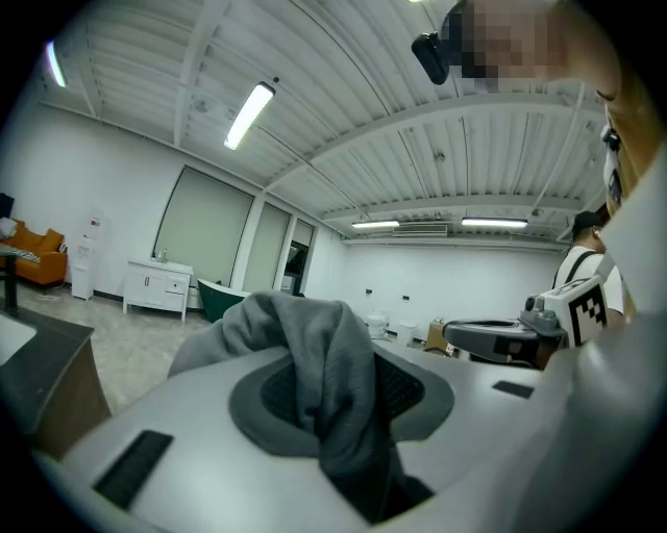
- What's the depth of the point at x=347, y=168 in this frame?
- I'd say 228cm.
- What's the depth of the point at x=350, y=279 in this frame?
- I'd say 510cm.
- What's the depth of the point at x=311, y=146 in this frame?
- I'd say 192cm.
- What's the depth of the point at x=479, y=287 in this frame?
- I'd say 287cm.
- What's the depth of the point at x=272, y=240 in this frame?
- I'd say 356cm.
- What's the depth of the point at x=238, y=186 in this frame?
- I'd say 271cm.
